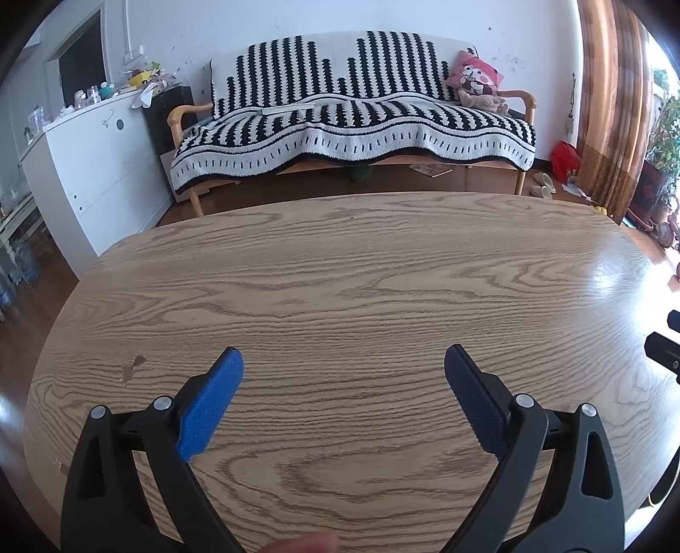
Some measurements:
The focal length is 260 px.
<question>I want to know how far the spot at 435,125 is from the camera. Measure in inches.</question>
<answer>I'd estimate 33.0 inches.</answer>
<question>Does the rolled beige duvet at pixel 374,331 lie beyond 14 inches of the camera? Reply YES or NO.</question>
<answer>I'd need a view that shows the rolled beige duvet, and this one doesn't.</answer>
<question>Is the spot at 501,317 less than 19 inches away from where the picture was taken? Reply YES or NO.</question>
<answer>YES</answer>
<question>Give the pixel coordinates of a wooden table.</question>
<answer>340,277</answer>
